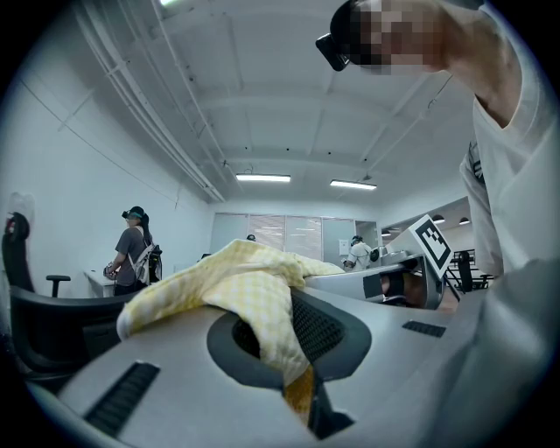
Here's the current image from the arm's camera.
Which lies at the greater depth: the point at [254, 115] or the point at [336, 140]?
The point at [336, 140]
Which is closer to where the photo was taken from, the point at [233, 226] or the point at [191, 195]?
The point at [191, 195]
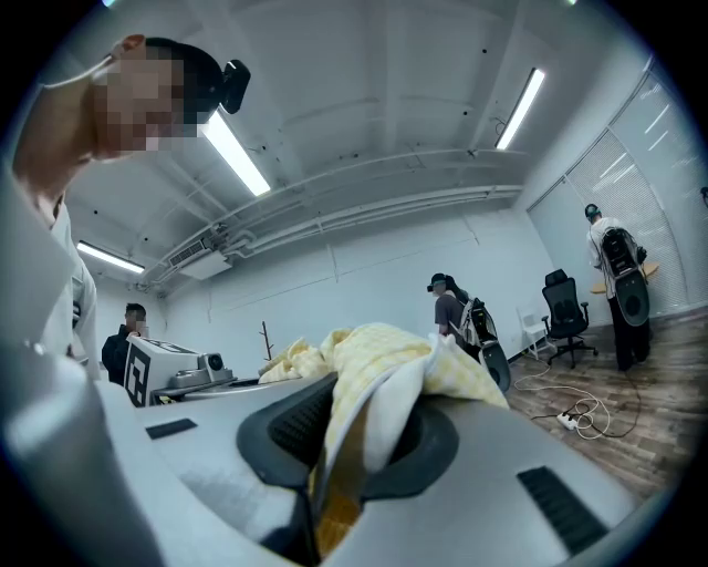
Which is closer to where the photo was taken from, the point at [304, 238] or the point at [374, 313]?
The point at [374, 313]
